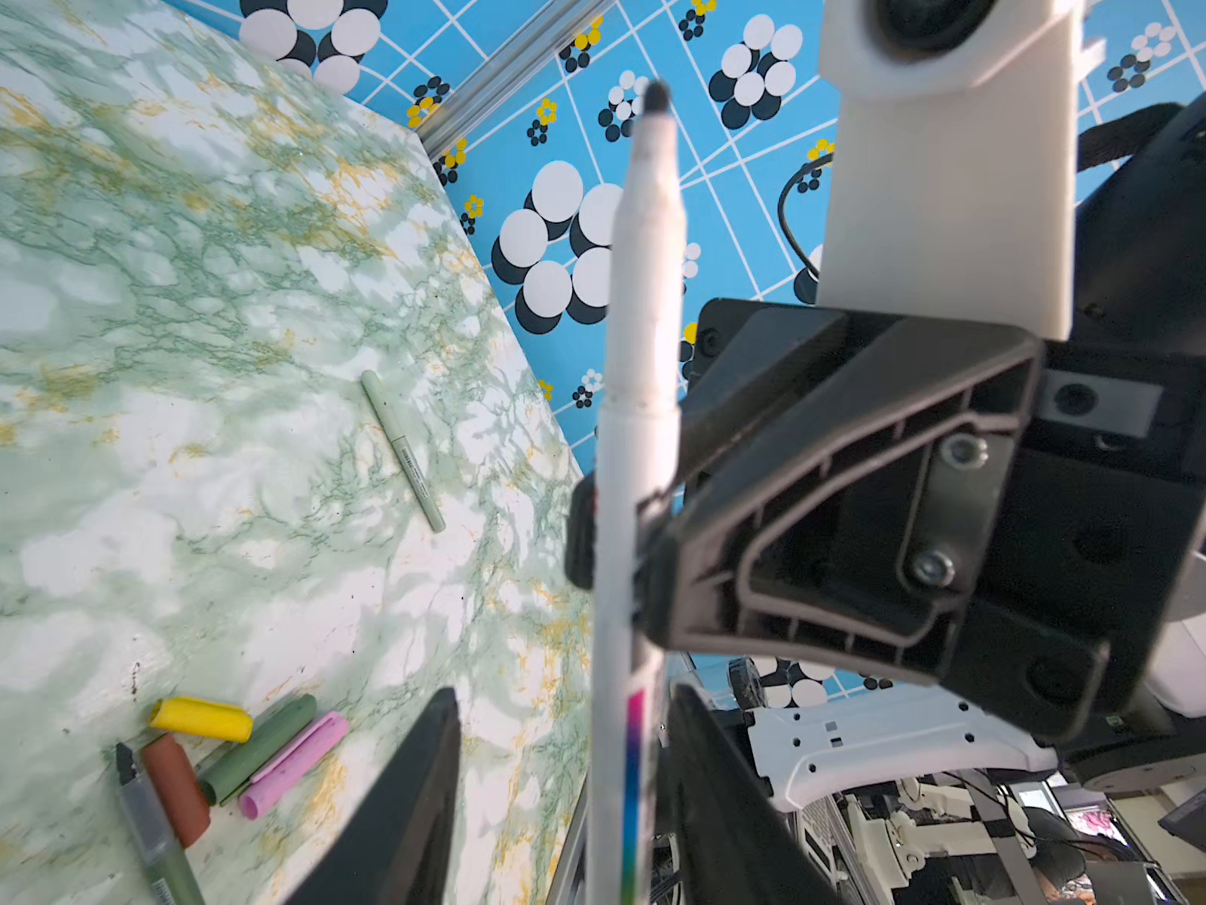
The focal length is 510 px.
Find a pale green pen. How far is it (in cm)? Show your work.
Pixel: (372, 385)
Endpoints: (365, 370), (443, 529)
Size in pixels = sqrt((443 - 365)^2 + (529 - 370)^2) = 177 px
Physical size ≈ 13.7 cm
Distance = focal length * physical size / size in pixels = 510 * 13.7 / 177 = 39.5 cm
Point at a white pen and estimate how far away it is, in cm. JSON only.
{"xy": [638, 422], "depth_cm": 6.2}
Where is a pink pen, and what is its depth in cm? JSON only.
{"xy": [297, 759], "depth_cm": 25.2}
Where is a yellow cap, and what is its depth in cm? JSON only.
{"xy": [181, 714], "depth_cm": 22.2}
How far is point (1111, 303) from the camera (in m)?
0.14
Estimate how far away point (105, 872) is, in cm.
19.3
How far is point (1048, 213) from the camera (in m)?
0.10
